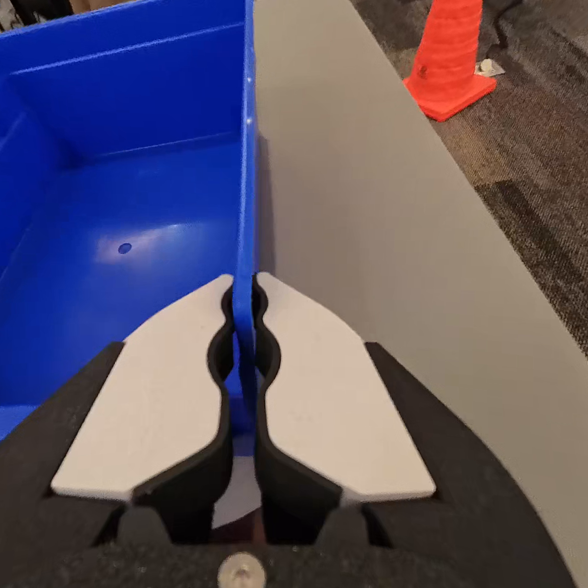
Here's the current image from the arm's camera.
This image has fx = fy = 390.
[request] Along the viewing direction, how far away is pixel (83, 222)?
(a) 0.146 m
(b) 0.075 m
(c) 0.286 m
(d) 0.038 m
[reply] c
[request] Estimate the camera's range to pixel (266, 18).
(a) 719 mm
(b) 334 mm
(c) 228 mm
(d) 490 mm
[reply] d
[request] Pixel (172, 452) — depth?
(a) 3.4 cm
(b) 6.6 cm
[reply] b
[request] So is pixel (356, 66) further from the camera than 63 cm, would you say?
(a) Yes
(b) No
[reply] b
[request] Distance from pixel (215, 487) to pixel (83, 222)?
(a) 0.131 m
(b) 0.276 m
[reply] b
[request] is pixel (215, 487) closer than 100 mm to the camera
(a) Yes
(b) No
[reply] a
